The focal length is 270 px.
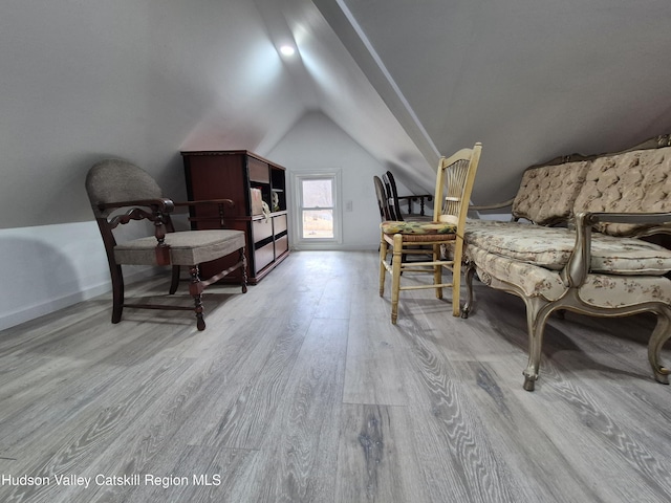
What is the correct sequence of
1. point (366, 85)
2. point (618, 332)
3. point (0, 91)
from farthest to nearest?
1. point (366, 85)
2. point (618, 332)
3. point (0, 91)

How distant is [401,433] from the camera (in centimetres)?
82

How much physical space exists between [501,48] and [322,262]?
2396 millimetres

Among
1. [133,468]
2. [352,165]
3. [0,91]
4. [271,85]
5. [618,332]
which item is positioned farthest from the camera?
[352,165]

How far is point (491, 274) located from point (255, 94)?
2.52 m

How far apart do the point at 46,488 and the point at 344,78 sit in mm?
2516

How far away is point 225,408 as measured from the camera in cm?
93

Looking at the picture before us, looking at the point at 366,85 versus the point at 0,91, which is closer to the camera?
the point at 0,91

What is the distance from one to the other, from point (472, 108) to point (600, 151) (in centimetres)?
121

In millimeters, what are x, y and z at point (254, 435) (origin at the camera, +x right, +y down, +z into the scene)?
(-245, 555, 822)

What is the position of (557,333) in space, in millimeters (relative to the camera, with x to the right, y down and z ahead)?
(1153, 428, 1418)

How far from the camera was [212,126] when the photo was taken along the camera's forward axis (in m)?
2.44

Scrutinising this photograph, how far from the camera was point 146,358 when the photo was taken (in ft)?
4.07

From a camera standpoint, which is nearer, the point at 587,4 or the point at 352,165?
the point at 587,4

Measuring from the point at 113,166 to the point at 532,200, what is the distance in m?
2.94

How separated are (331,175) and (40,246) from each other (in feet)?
10.1

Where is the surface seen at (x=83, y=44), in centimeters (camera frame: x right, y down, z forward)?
(-113, -93, 123)

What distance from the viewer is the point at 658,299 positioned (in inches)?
37.8

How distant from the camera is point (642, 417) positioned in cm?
86

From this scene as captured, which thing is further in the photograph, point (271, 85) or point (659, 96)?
point (271, 85)

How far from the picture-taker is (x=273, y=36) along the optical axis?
85.0 inches

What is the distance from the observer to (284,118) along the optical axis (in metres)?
3.42

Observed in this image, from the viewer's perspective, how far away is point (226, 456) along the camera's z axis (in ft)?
2.48
